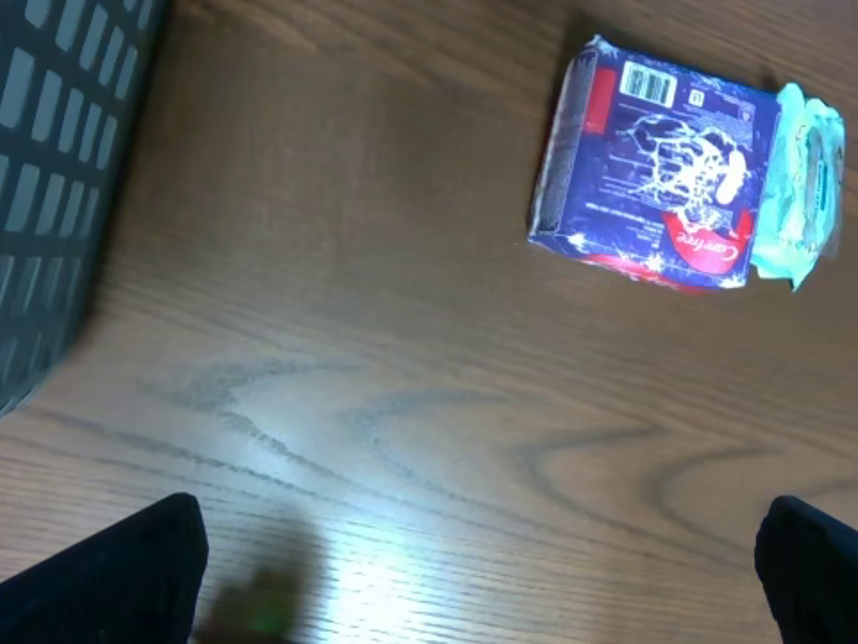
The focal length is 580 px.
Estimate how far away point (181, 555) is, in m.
0.09
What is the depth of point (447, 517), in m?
0.38
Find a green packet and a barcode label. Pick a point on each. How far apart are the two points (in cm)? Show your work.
Green packet: pixel (799, 213), depth ≈ 36.5 cm
Barcode label: pixel (647, 83), depth ≈ 32.7 cm
Gap in the image plane ≈ 12.6 cm
Depth gap = 36.5 − 32.7 = 3.8 cm
Distance = √(gap in the image plane² + depth gap²) = √(12.6² + 3.8²) = 13.2 cm
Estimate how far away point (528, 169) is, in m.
0.38
